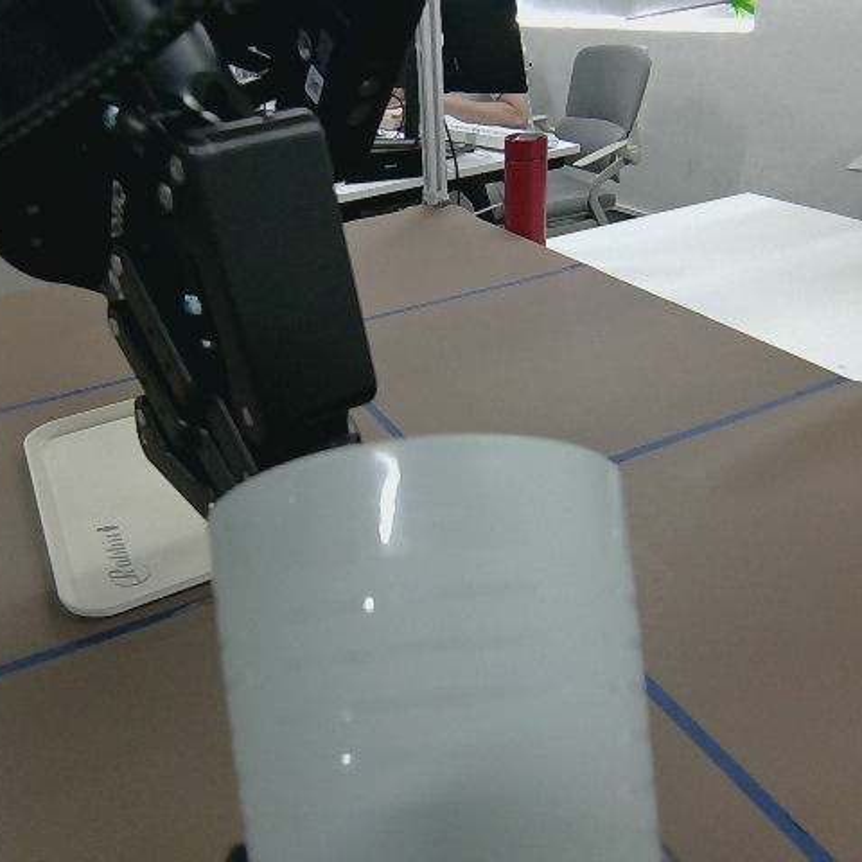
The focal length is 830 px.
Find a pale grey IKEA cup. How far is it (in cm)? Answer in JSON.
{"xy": [430, 624], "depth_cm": 11.3}
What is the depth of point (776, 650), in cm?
49.3
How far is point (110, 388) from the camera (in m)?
0.90
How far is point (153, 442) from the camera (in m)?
0.28
